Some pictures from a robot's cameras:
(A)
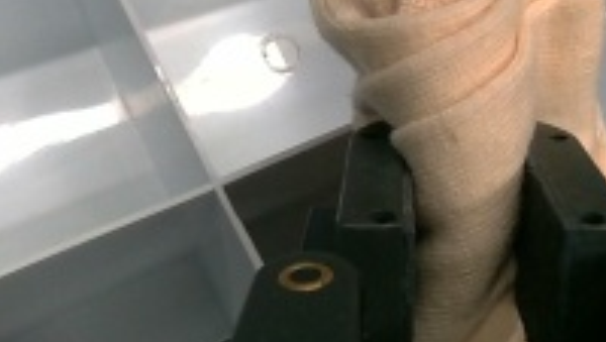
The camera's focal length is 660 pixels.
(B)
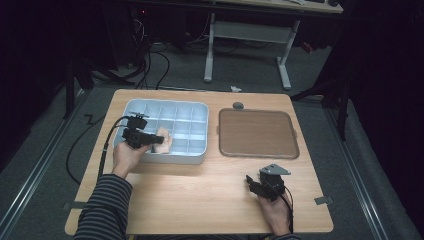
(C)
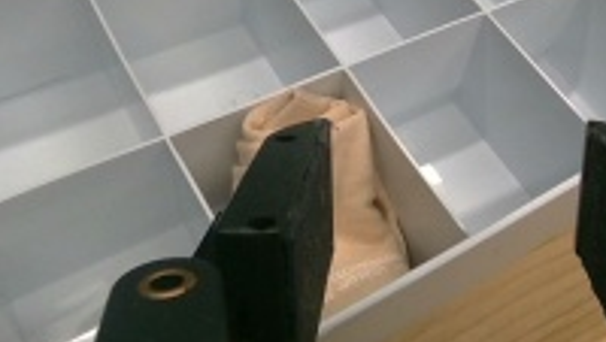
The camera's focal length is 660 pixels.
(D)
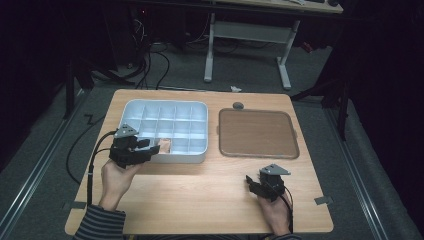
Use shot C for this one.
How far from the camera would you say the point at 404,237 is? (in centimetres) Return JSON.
{"value_cm": 22.1}
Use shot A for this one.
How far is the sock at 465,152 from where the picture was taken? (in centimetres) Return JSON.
{"value_cm": 8.3}
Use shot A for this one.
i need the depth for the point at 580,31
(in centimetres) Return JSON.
{"value_cm": 9.0}
